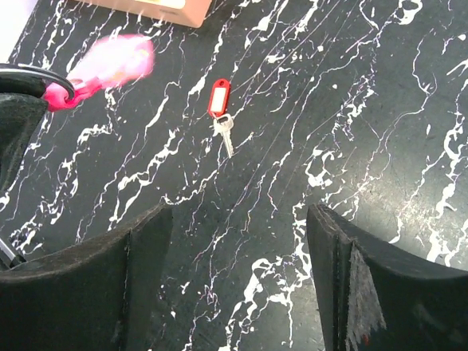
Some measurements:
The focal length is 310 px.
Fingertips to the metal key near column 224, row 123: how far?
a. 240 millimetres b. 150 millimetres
a
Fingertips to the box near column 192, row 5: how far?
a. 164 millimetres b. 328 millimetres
b
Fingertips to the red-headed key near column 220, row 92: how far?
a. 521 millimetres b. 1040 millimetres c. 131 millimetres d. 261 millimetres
d
